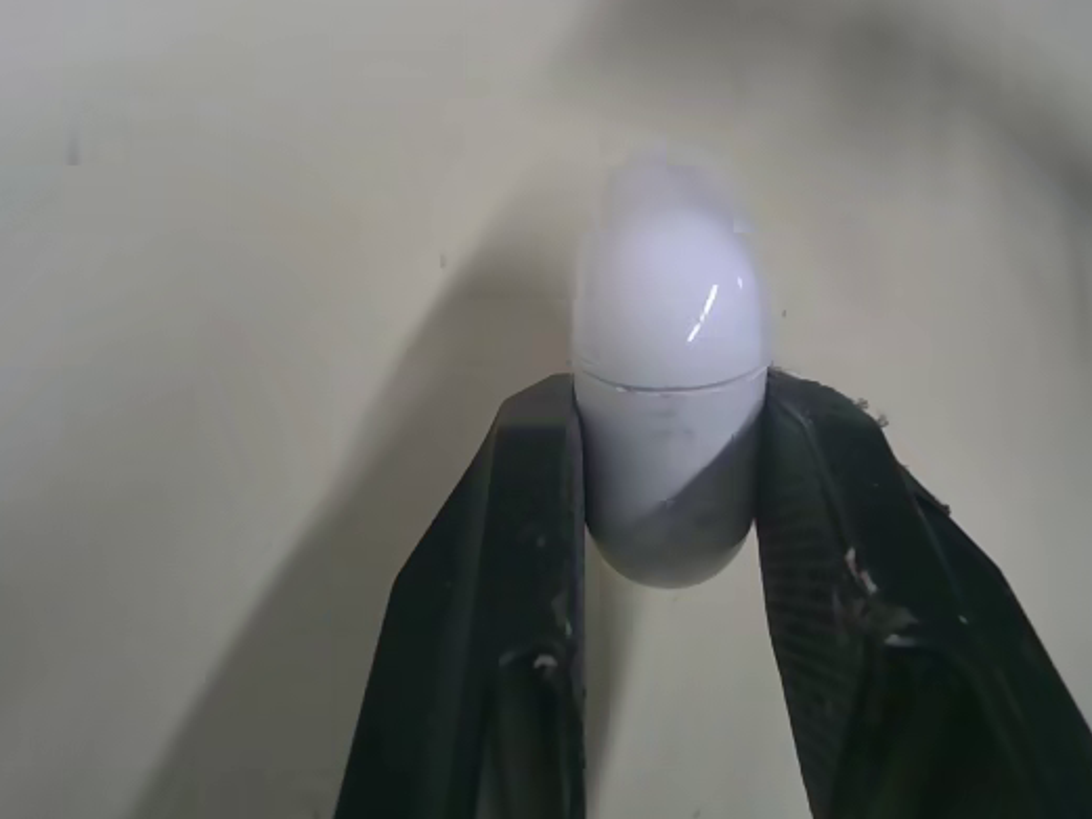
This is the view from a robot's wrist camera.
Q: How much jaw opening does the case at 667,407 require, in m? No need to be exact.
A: 0.02 metres
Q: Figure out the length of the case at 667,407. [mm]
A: 45 millimetres
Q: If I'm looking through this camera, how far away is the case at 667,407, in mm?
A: 77 millimetres
